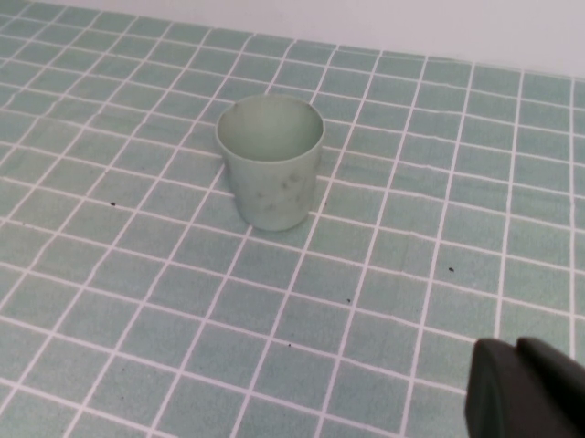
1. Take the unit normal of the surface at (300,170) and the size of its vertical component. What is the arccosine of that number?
About 80°.
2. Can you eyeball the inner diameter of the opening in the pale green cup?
About 7 centimeters.
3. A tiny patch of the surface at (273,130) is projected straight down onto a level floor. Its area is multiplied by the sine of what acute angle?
About 8°.
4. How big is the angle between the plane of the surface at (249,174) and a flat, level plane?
About 83°.
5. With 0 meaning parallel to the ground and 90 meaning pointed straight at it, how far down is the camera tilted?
About 48°.
